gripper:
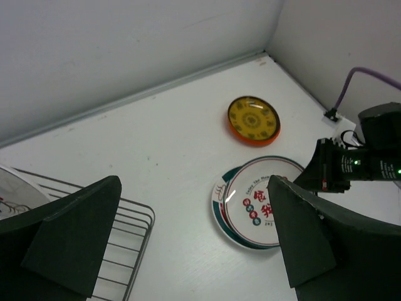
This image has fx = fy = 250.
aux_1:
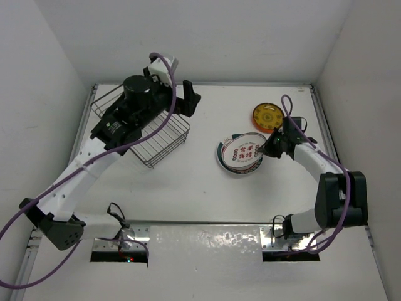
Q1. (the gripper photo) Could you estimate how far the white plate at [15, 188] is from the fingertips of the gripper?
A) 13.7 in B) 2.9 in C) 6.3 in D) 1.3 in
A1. A) 13.7 in

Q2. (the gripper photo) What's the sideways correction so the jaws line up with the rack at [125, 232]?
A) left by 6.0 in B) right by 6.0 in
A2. A) left by 6.0 in

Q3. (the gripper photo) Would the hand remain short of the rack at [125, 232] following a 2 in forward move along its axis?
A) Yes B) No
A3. A) Yes

